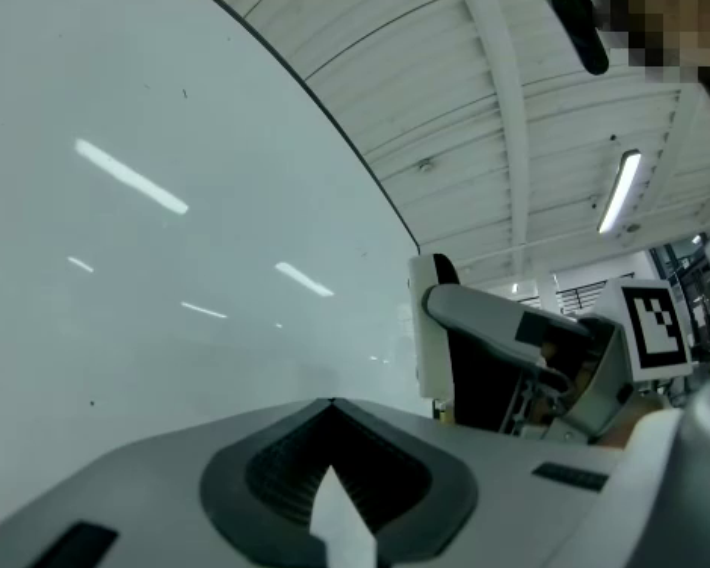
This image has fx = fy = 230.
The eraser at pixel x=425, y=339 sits 14.0 cm from the camera.
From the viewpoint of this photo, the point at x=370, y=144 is 140.9 cm away.
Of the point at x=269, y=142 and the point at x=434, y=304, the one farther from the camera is the point at x=269, y=142.
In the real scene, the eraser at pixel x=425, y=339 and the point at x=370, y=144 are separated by 160.1 cm, point to point.
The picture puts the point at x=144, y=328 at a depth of 10.1 cm.
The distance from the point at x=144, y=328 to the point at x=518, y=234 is 286.3 cm.
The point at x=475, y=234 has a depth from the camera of 221.6 cm.
